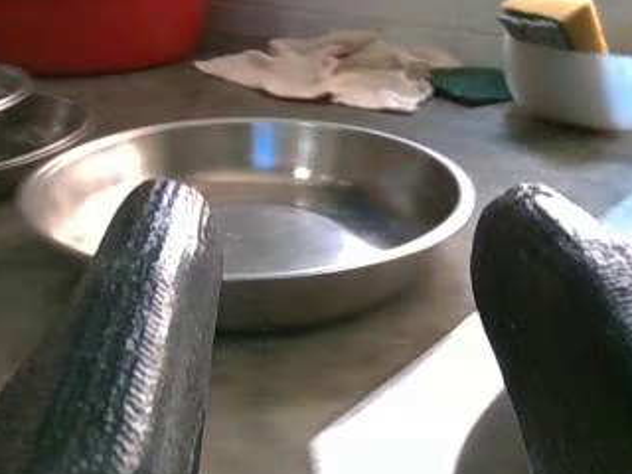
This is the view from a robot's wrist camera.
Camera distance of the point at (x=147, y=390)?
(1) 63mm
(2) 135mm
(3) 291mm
(1) 63mm
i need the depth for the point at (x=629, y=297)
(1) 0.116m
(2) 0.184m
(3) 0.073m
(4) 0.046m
(3) 0.073m
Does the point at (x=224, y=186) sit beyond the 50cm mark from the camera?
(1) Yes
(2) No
(2) No
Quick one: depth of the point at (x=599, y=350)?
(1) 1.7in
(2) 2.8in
(2) 2.8in
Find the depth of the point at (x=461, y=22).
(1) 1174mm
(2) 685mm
(2) 685mm
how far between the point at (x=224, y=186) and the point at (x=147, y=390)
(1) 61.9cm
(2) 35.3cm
(2) 35.3cm
